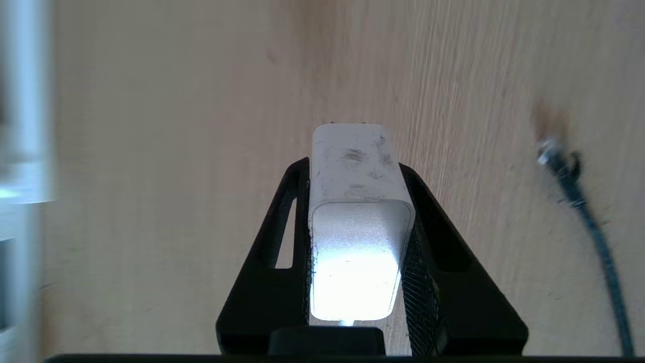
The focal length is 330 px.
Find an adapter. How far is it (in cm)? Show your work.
Position in the image: (359, 201)
Edge pixels: (309, 221), (413, 221)
Span in the image = 413 - 309 = 104 px
True span ~ 2.9 cm
Depth = focal length * true span / span in the image = 330 * 2.9 / 104 = 9.2 cm
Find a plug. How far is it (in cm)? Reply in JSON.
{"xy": [553, 153], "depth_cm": 18.9}
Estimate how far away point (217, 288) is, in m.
0.21
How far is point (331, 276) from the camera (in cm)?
10.1
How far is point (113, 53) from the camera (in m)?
0.18
